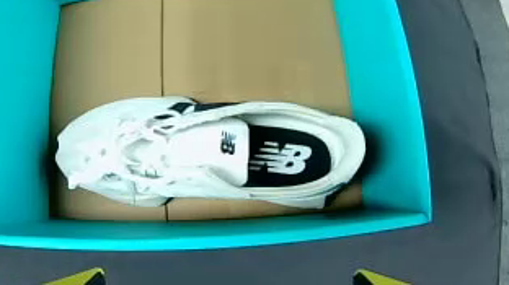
Prompt: To place the white shoe at the horizontal centre of the image, should we move it left or right?
Response: right

Prompt: Moving the white shoe toward the black insole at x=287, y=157: is that a move to the left or to the right in this view?
Response: right

Prompt: With an aperture of 10 centimetres, is the gripper too narrow for the white shoe? True or false?
Response: false

